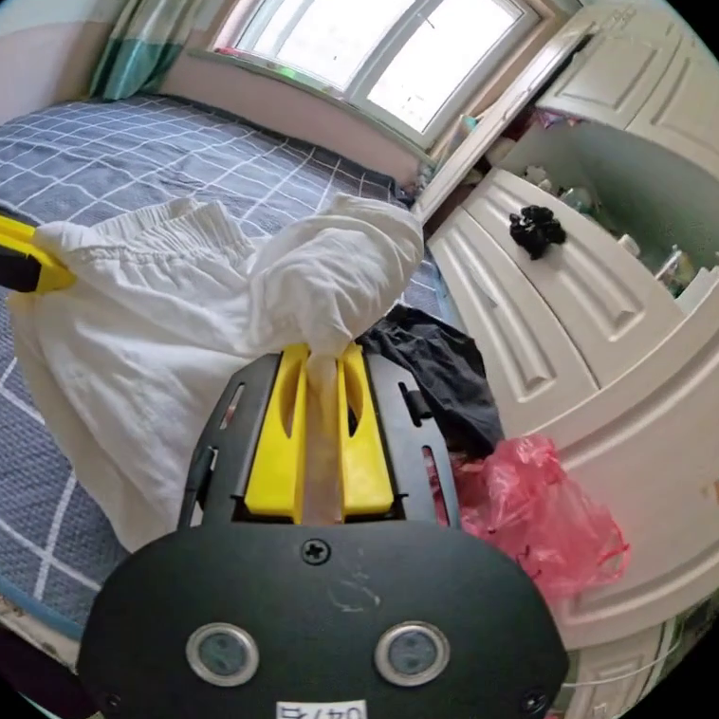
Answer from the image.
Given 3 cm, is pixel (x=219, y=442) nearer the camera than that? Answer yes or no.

no

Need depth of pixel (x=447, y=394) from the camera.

Pixel (x=447, y=394) lies at roughly 41.3 cm from the camera.

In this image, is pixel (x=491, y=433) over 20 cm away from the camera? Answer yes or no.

yes

